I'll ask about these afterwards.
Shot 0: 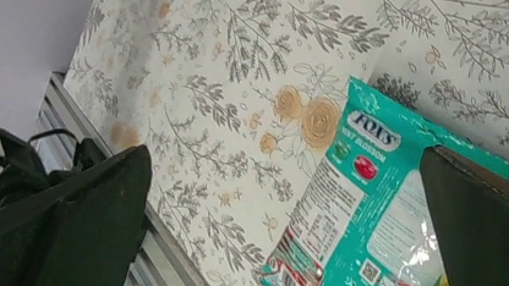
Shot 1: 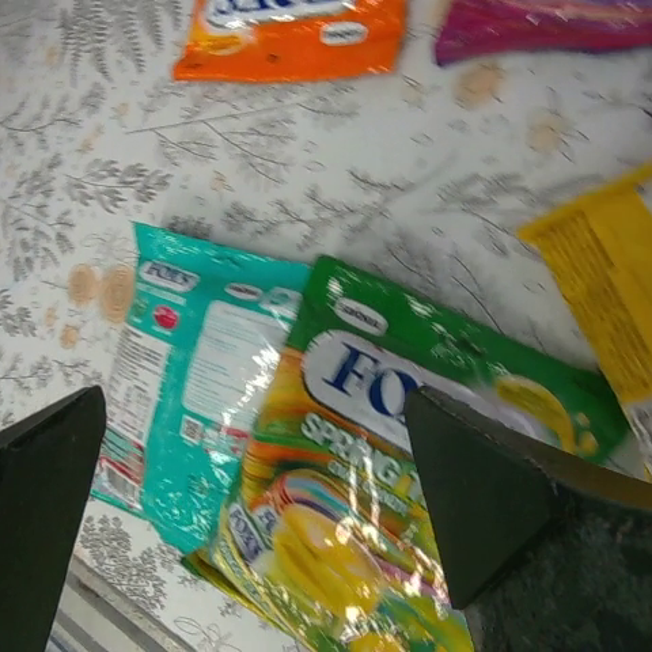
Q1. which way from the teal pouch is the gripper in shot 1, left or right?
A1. right

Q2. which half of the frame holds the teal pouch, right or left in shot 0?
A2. right

